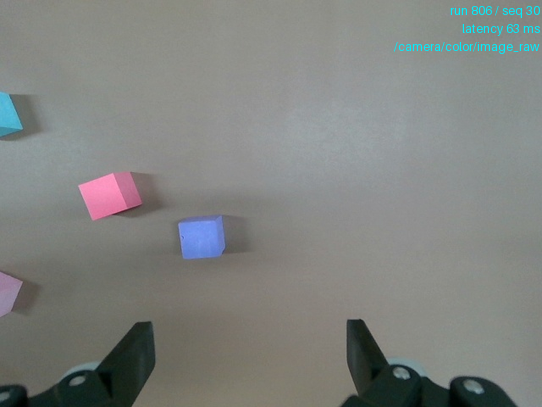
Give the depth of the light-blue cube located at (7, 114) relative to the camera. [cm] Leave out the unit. 52.2
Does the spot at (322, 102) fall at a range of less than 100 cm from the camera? yes
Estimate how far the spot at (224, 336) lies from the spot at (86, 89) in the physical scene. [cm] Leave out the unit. 48.7
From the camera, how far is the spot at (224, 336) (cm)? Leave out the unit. 59.1
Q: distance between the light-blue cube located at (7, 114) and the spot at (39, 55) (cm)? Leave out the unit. 11.1
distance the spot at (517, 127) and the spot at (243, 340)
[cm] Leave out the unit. 59.1
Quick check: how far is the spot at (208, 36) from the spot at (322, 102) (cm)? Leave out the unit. 21.5
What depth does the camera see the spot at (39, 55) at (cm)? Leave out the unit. 53.4
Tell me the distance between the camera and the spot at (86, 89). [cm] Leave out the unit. 54.1
